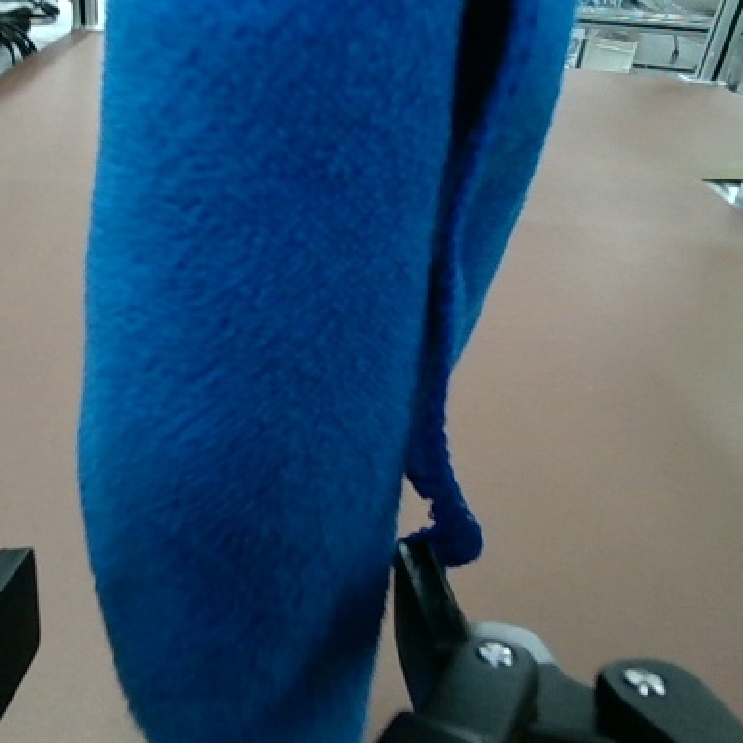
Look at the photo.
Work out how far the gripper fingertips are from the towel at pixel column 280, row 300. Answer in centimeters. Reply in plain English.
Answer:
I estimate 9.3 cm.
